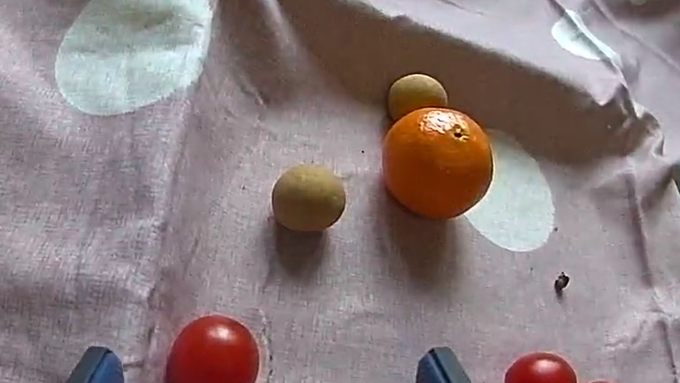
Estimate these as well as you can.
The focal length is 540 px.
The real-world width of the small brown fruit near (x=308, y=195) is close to 26 mm.
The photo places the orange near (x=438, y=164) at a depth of 193 mm.
